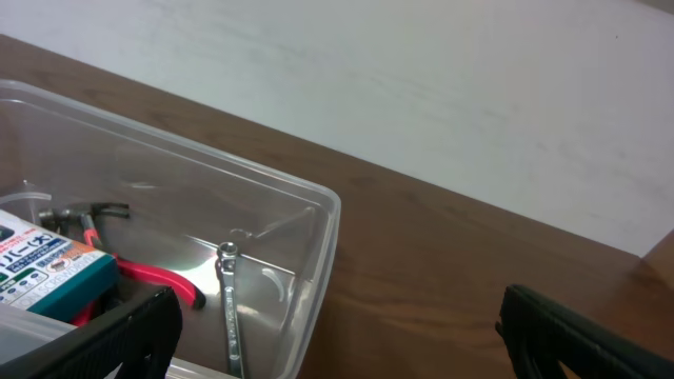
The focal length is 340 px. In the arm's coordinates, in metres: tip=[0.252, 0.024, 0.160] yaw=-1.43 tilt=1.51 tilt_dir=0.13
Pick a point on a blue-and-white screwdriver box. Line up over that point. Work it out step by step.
Blue-and-white screwdriver box: at (57, 273)
Spot straight below the gripper: below the picture
Error right in the picture ~ -0.152 m
Error up in the picture ~ 0.095 m
Picture right, in the arm's axes = (cos(yaw), sin(yaw)) = (cos(-1.43), sin(-1.43)) = (0.140, -0.990)
Picture up, in the arm's axes = (-sin(yaw), cos(yaw)) = (0.990, 0.140)
Move = error right * picture right + error up * picture up = -0.152 * (0.140, -0.990) + 0.095 * (0.990, 0.140) = (0.073, 0.164) m
Goal = tip + move = (0.252, 0.024) + (0.073, 0.164) = (0.325, 0.188) m
Length of the move = sqrt(0.073**2 + 0.164**2) = 0.180 m
Already lined up (within 0.02 m)? 0.180 >= 0.02, so no
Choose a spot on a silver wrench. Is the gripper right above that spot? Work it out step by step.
Silver wrench: at (228, 248)
Spot straight below the gripper: below the picture
Error right in the picture ~ -0.068 m
Error up in the picture ~ 0.200 m
Picture right, in the arm's axes = (cos(yaw), sin(yaw)) = (cos(-1.43), sin(-1.43)) = (0.140, -0.990)
Picture up, in the arm's axes = (-sin(yaw), cos(yaw)) = (0.990, 0.140)
Move = error right * picture right + error up * picture up = -0.068 * (0.140, -0.990) + 0.200 * (0.990, 0.140) = (0.188, 0.095) m
Goal = tip + move = (0.252, 0.024) + (0.188, 0.095) = (0.440, 0.119) m
Length of the move = sqrt(0.188**2 + 0.095**2) = 0.211 m
Lined up (within 0.02 m)? 0.211 >= 0.02, so no
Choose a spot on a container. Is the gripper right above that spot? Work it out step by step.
Container: at (209, 199)
Spot straight below the gripper: below the picture
Error right in the picture ~ -0.092 m
Error up in the picture ~ 0.205 m
Picture right, in the arm's axes = (cos(yaw), sin(yaw)) = (cos(-1.43), sin(-1.43)) = (0.140, -0.990)
Picture up, in the arm's axes = (-sin(yaw), cos(yaw)) = (0.990, 0.140)
Move = error right * picture right + error up * picture up = -0.092 * (0.140, -0.990) + 0.205 * (0.990, 0.140) = (0.190, 0.120) m
Goal = tip + move = (0.252, 0.024) + (0.190, 0.120) = (0.442, 0.144) m
Length of the move = sqrt(0.190**2 + 0.120**2) = 0.225 m
Lined up (within 0.02 m)? 0.225 >= 0.02, so no
